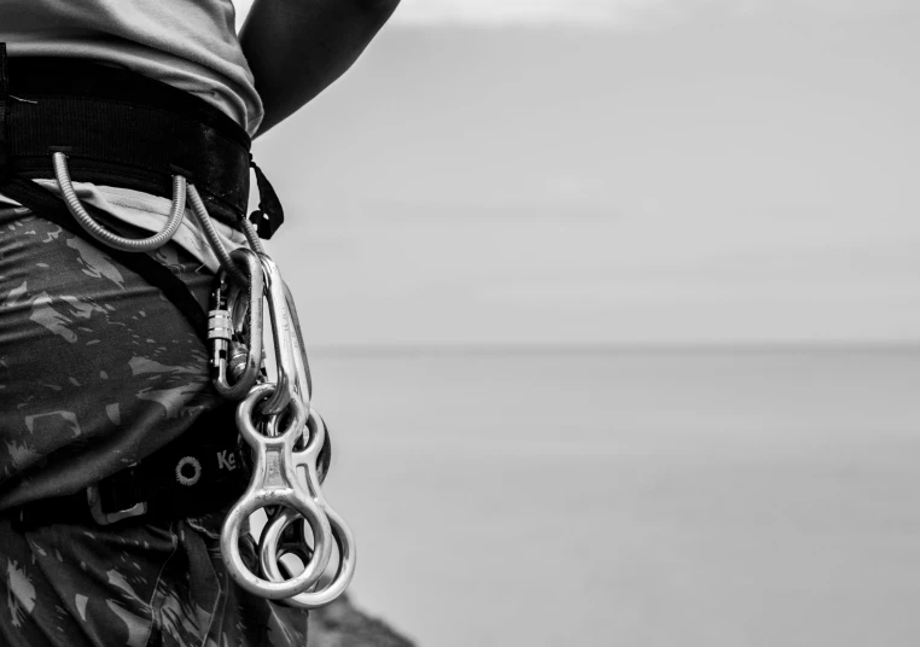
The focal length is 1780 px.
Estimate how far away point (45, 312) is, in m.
1.09
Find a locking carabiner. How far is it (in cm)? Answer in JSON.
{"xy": [236, 326], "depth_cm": 118.7}
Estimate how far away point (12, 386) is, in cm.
109.5
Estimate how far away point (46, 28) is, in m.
1.12
